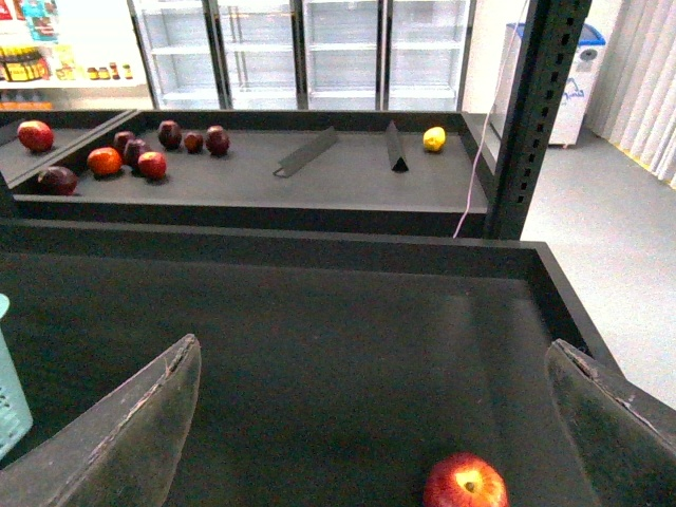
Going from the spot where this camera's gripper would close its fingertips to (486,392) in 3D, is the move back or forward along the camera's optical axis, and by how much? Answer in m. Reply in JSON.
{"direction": "forward", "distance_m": 0.479}

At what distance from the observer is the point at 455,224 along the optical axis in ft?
2.809

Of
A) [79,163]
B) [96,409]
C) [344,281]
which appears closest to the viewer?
[96,409]

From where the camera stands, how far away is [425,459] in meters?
0.496

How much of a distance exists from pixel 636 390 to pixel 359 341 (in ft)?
1.944

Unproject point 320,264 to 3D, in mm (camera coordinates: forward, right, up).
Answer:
(817, -34, -12)

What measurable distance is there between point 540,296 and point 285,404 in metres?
0.460

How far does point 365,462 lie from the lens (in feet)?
1.630

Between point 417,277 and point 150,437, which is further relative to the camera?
point 417,277

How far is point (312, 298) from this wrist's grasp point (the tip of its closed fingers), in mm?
655

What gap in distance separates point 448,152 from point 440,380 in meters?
0.905

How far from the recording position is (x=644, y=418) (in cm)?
7.2

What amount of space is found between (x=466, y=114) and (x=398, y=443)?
1.257 meters

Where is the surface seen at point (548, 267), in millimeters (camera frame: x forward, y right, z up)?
(703, 354, -15)

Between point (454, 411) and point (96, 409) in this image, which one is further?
point (454, 411)

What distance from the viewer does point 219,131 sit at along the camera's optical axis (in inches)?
52.04

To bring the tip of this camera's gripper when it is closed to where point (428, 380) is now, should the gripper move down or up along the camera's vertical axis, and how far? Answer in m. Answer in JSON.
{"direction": "down", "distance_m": 0.152}

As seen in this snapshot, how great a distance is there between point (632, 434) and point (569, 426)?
0.017m

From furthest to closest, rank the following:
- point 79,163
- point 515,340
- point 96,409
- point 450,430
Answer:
point 79,163 > point 515,340 > point 450,430 > point 96,409

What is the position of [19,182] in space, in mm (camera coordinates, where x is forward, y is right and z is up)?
(1036, -792, 190)

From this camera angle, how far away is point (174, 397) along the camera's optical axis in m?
0.084

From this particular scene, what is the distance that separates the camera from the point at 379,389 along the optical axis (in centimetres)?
58.6

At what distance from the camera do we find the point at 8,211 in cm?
92.3

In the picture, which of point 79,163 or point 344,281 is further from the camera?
point 79,163

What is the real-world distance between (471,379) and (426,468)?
6.29 inches

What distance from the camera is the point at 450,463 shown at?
0.432m

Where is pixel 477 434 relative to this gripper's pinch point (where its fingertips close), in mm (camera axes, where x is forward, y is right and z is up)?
(423, 167, -198)
